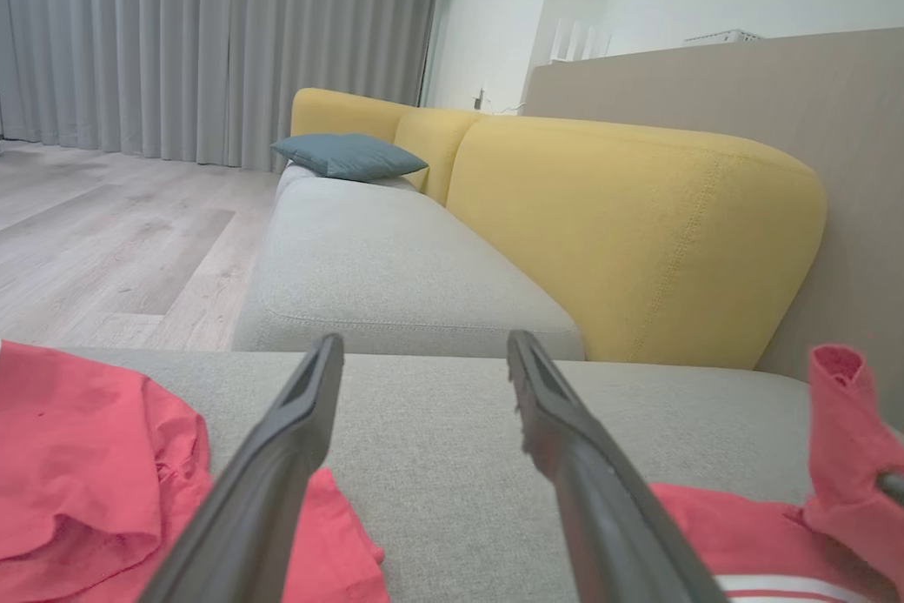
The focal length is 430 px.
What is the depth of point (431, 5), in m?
3.23
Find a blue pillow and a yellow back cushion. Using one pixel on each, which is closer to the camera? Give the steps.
Blue pillow: pixel (358, 157), depth ≈ 162.0 cm
Yellow back cushion: pixel (655, 221), depth ≈ 65.9 cm
Depths: 65.9 < 162.0
Closer: yellow back cushion
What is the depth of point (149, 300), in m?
1.21
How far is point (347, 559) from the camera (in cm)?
21.6
